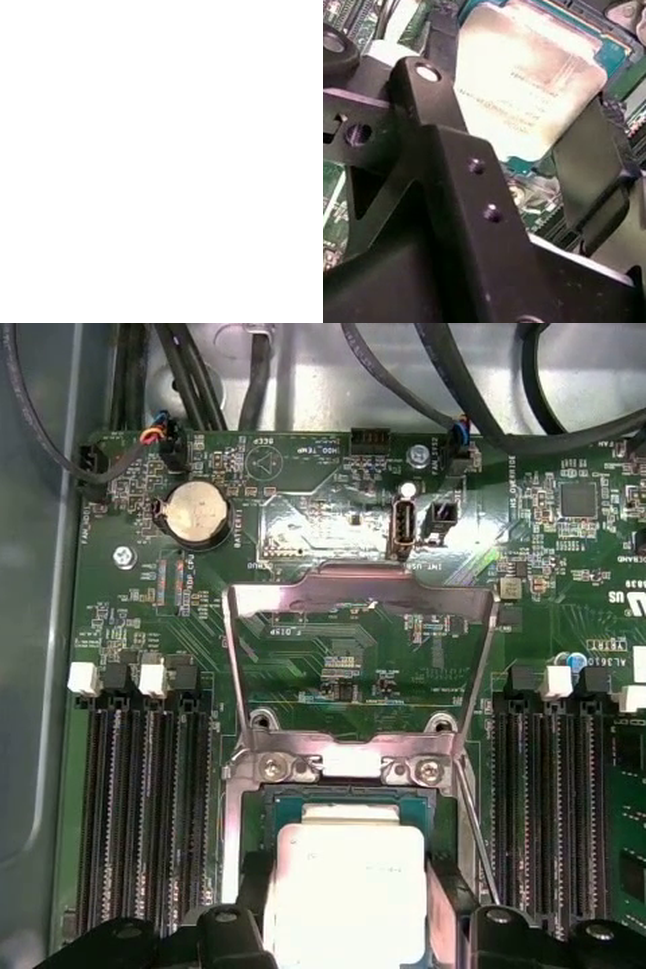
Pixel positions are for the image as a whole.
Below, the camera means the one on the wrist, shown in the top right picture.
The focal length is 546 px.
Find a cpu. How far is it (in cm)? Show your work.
Location: (526, 66)
Edges: (463, 14), (580, 113)
Apparent size = sqrt((580 - 463)**2 + (113 - 14)**2) = 153 px
True size ~ 4.3 cm
Depth = focal length * true size / apparent size = 546 * 4.3 / 153 = 15.3 cm
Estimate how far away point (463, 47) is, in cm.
14.1
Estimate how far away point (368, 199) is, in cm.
10.7
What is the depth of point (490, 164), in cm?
8.7
